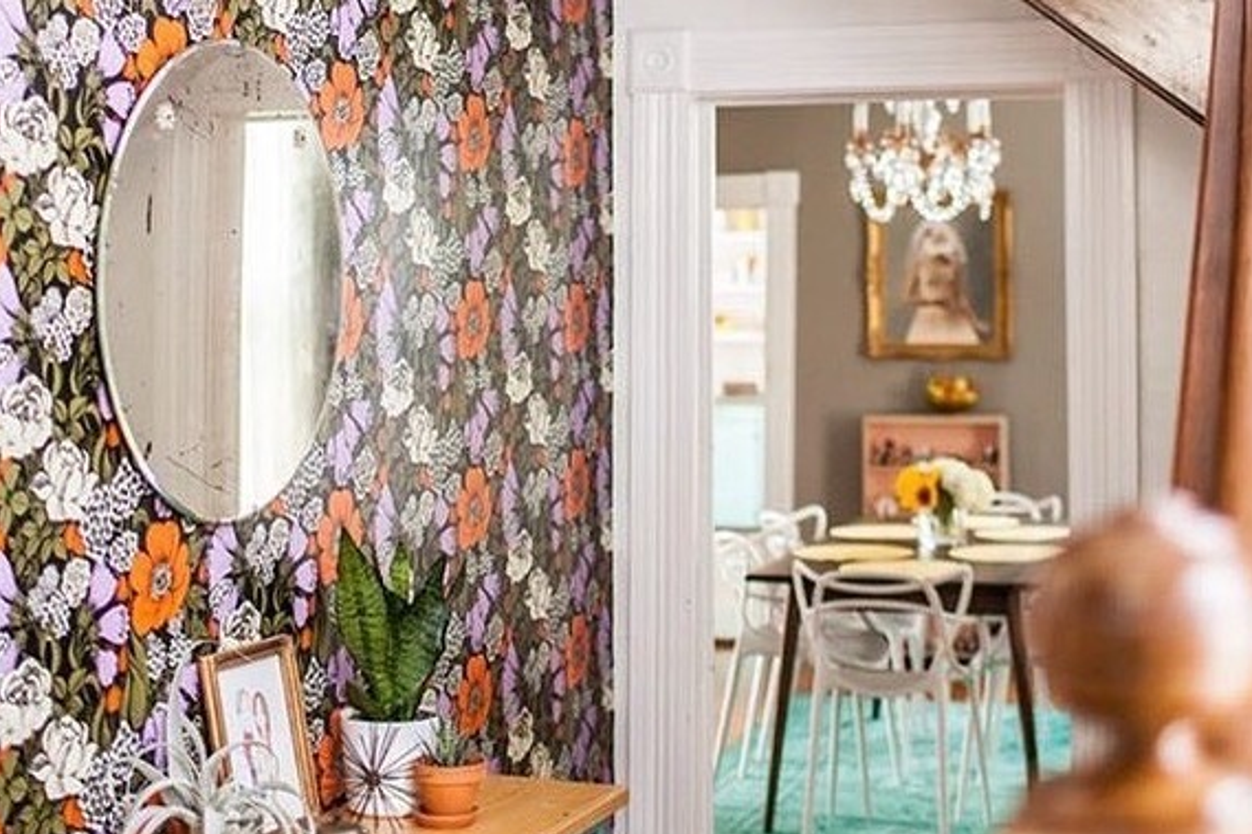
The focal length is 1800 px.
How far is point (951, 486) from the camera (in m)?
6.352
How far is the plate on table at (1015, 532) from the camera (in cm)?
683.2
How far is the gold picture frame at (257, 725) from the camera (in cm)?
261.3
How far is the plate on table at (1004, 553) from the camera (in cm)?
619.1
